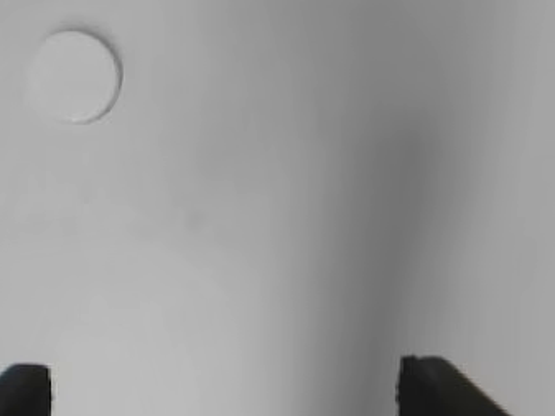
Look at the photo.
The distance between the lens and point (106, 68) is 35 cm.
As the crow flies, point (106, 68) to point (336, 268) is 13 cm.
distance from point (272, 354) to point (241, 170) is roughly 8 cm
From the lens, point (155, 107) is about 35 cm away.
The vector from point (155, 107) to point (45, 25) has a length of 6 cm.
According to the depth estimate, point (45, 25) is 34 cm from the camera.
